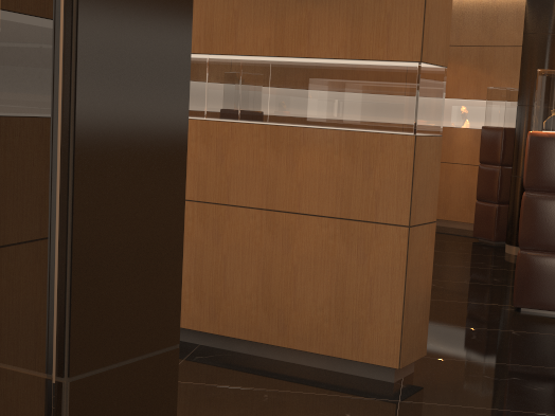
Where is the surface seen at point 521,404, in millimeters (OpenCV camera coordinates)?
(1355, 1096, 5097)

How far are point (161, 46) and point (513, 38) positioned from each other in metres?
11.1

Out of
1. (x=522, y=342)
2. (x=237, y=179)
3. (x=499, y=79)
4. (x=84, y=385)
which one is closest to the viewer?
(x=84, y=385)

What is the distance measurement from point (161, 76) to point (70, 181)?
370 mm

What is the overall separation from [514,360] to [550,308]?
1.65m

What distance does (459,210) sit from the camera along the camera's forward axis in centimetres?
1334

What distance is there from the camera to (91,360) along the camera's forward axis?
7.00 ft

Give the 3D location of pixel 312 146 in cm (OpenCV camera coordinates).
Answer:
(21, -36, 555)

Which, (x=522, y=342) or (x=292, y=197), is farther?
(x=522, y=342)

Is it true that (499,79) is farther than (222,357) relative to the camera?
Yes

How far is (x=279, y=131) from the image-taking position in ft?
18.6

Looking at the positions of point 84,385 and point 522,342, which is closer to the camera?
point 84,385

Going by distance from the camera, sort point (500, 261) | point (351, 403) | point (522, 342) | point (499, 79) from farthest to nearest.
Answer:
point (499, 79)
point (500, 261)
point (522, 342)
point (351, 403)

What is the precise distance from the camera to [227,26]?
581 centimetres

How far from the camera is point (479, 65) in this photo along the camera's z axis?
13039 millimetres

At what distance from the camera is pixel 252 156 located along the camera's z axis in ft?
18.9

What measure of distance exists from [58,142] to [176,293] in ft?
1.77

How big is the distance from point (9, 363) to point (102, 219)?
0.38 m

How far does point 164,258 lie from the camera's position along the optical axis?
232 cm

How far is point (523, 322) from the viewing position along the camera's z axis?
7253 mm

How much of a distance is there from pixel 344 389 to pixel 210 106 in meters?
1.94

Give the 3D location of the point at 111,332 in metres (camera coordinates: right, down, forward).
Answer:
(-0.38, 0.29, 2.18)

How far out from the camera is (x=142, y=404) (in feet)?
7.56
